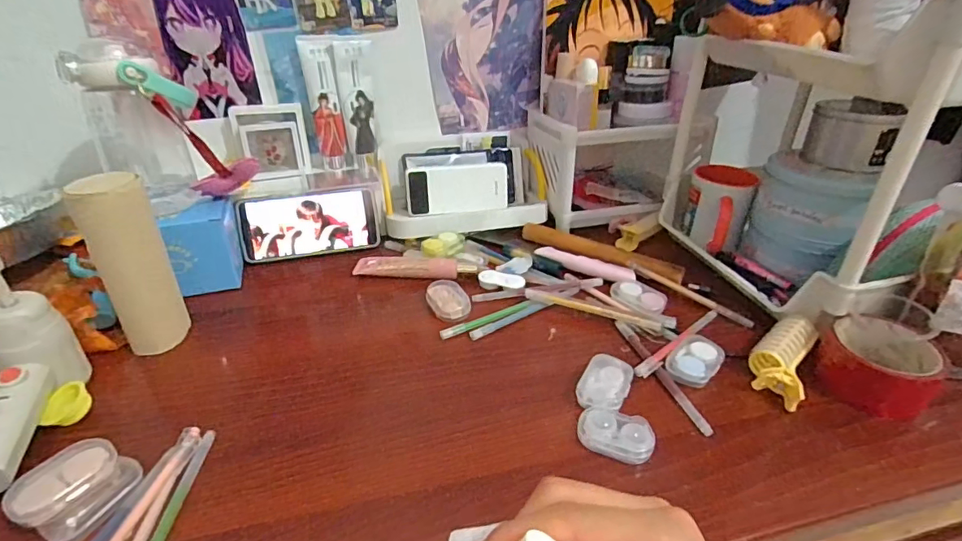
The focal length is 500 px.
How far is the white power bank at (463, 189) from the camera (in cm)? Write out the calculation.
Edges: (406, 192), (507, 186)
Physical size ≈ 14.6 cm
Apparent size = sqrt((507 - 406)^2 + (192 - 186)^2) = 101 px
Depth = focal length * physical size / apparent size = 500 * 14.6 / 101 = 72.3 cm
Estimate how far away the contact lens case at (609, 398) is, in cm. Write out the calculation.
Edges: (596, 354), (635, 465)
Physical size ≈ 10.1 cm
Apparent size = sqrt((635 - 596)^2 + (465 - 354)^2) = 118 px
Depth = focal length * physical size / apparent size = 500 * 10.1 / 118 = 42.8 cm
